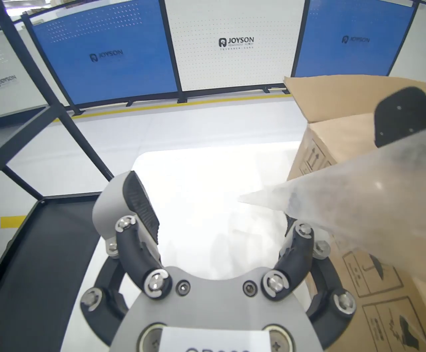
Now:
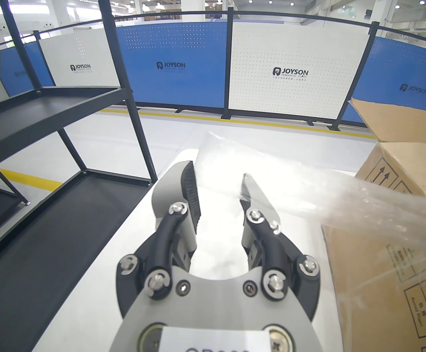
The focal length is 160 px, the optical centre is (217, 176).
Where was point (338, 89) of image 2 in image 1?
[285, 52]
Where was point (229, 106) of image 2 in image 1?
[183, 88]
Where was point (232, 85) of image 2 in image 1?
[180, 65]
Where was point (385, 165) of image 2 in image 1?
[315, 146]
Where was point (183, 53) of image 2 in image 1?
[117, 38]
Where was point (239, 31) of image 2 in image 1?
[172, 4]
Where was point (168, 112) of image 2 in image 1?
[118, 108]
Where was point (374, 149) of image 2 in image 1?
[306, 130]
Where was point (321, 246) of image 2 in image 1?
[282, 219]
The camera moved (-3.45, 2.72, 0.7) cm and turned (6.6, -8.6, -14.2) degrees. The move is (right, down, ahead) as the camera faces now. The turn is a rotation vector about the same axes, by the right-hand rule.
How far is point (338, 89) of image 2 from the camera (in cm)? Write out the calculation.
Match in image 1: (285, 52)
Lens distortion: too large to triangulate
Depth ≈ 180.2 cm
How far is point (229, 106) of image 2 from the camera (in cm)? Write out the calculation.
Match in image 1: (183, 88)
Lens distortion: small
Corrected for the turn = (183, 88) rotated by (-6.6, 8.6, 14.2) degrees = (227, 109)
Shift in y = 109 - 106 = 3 px, too small to triangulate
Depth ≈ 219.0 cm
